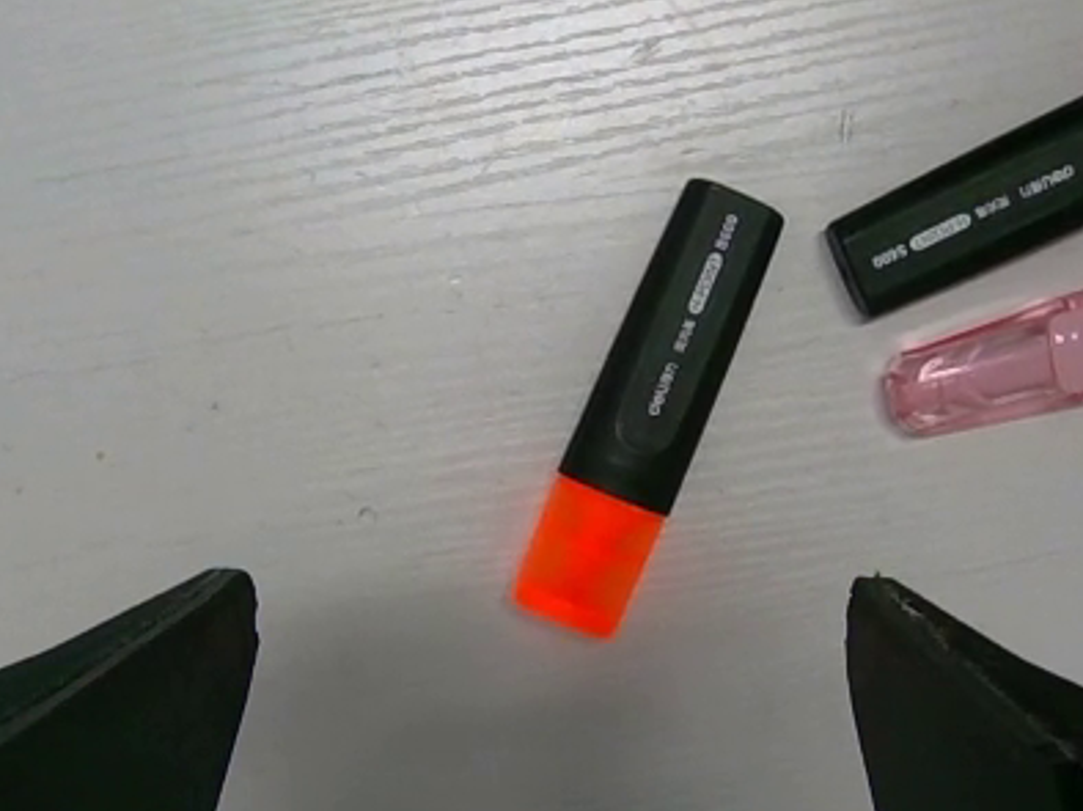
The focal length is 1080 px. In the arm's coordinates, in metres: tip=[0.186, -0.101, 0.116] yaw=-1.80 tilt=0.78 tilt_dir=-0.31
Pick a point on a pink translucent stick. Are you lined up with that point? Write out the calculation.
Pink translucent stick: pixel (1065, 347)
Where the gripper would land, going straight down: (528, 500)
Gap right in the image ~ 0.122 m
Gap up in the image ~ 0.037 m
Image right, in the arm's axes = (cos(yaw), sin(yaw)) = (cos(-1.80), sin(-1.80)) = (-0.227, -0.974)
Image up, in the arm's axes = (-sin(yaw), cos(yaw)) = (0.974, -0.227)
Move = gap right * image right + gap up * image up = 0.122 * (-0.227, -0.974) + 0.037 * (0.974, -0.227) = (0.008, -0.127) m
New position = tip + move = (0.186, -0.101) + (0.008, -0.127) = (0.194, -0.228) m
Distance to move = sqrt(0.008**2 + (-0.127)**2) = 0.127 m
Lined up (within 0.02 m)? 0.127 >= 0.02, so no
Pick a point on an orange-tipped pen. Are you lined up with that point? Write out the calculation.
Orange-tipped pen: pixel (639, 402)
Where the gripper would land, going straight down: (528, 500)
Gap right in the image ~ 0.024 m
Gap up in the image ~ 0.024 m
Image right, in the arm's axes = (cos(yaw), sin(yaw)) = (cos(-1.80), sin(-1.80)) = (-0.227, -0.974)
Image up, in the arm's axes = (-sin(yaw), cos(yaw)) = (0.974, -0.227)
Move = gap right * image right + gap up * image up = 0.024 * (-0.227, -0.974) + 0.024 * (0.974, -0.227) = (0.018, -0.029) m
New position = tip + move = (0.186, -0.101) + (0.018, -0.029) = (0.204, -0.130) m
Distance to move = sqrt(0.018**2 + (-0.029)**2) = 0.034 m
Lined up (within 0.02 m)? 0.034 >= 0.02, so no
